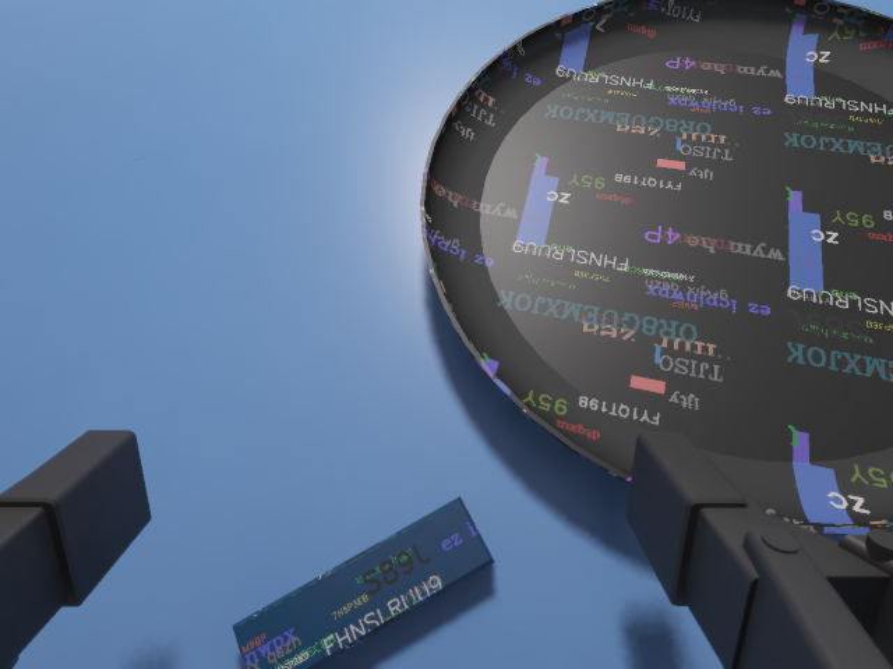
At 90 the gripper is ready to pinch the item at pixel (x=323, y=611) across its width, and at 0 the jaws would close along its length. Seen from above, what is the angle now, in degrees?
28°.
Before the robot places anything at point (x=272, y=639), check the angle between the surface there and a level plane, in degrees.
0°.
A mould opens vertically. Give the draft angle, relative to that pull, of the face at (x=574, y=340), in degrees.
90°.
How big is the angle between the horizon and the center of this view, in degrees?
64°.
